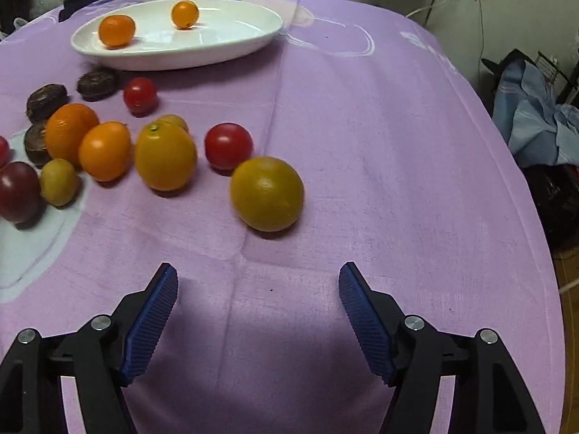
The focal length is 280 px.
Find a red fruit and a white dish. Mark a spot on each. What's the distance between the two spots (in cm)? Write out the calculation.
Red fruit: at (228, 144), depth: about 16.4 cm
White dish: at (231, 29), depth: about 31.7 cm
Gap across the image: about 18.5 cm
Depth gap = 31.7 - 16.4 = 15.3 cm
Straight-line distance = sqrt(gap across the image^2 + depth gap^2) = sqrt(18.5^2 + 15.3^2) = 24.0 cm
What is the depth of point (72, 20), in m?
0.380
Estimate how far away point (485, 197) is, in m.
0.181
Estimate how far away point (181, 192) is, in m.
0.165
